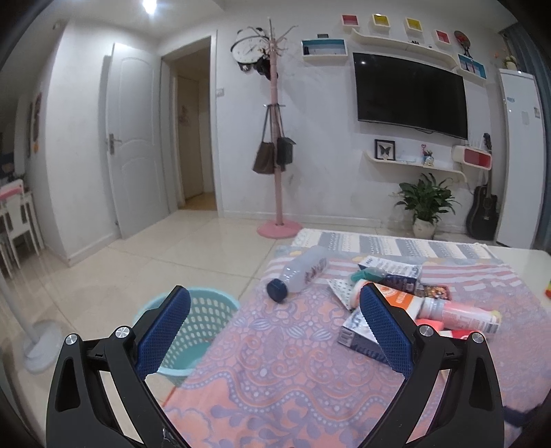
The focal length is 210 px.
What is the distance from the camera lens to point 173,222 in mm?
2066

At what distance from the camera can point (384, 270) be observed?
0.365 m

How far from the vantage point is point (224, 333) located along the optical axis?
1.013 feet

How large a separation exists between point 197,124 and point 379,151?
287.7cm

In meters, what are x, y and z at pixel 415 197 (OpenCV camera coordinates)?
(1.061, -0.233, 1.347)

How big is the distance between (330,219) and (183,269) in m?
1.276

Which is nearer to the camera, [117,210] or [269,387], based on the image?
[269,387]

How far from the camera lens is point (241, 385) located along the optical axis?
0.212 m

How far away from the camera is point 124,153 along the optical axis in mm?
1559

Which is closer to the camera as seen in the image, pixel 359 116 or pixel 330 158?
pixel 359 116

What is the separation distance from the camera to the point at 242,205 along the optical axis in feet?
6.671

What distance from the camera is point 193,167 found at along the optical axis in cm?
310.7

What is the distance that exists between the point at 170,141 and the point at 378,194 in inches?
94.70

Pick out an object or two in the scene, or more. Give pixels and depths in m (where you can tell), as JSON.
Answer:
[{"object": "pink coat stand", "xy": [273, 86], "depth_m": 1.347}, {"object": "wall TV", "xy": [410, 93], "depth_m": 1.194}, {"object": "teal perforated trash basket", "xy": [203, 324], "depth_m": 0.527}, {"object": "guitar", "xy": [484, 210]}, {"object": "potted plant", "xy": [425, 207], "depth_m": 1.273}, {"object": "blue cap", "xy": [277, 291], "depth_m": 0.358}]

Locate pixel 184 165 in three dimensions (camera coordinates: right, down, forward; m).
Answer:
(-1.367, -0.925, 2.867)

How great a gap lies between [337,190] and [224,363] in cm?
169.0

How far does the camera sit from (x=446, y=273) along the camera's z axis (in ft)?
1.276

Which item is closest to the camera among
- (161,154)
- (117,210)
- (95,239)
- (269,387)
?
(269,387)
